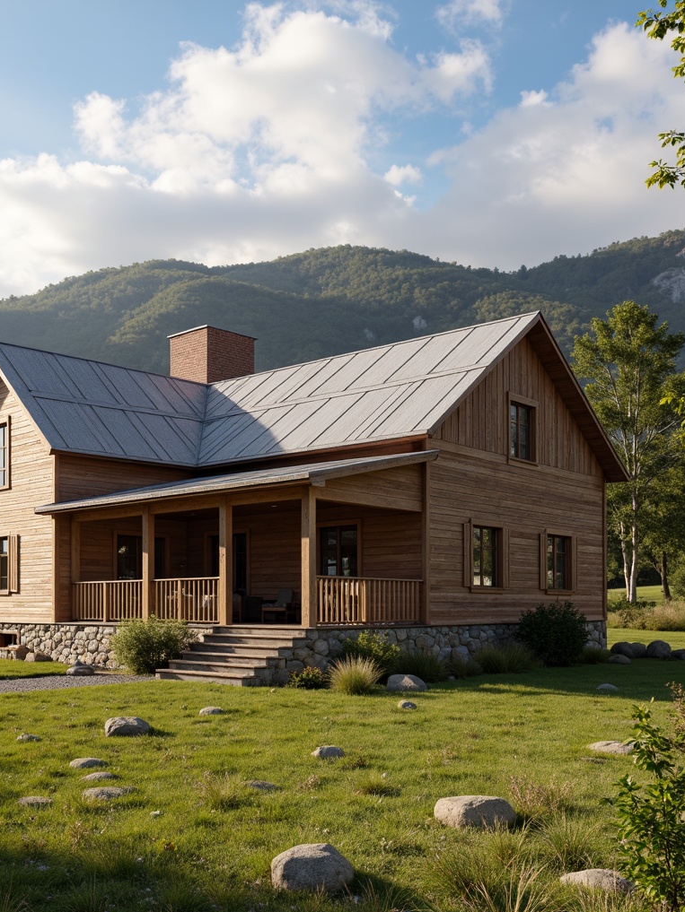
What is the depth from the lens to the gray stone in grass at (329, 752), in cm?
911.7
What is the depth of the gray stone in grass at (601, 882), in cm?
520.7
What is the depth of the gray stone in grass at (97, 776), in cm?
800.0
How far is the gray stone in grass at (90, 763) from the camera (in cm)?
858.6
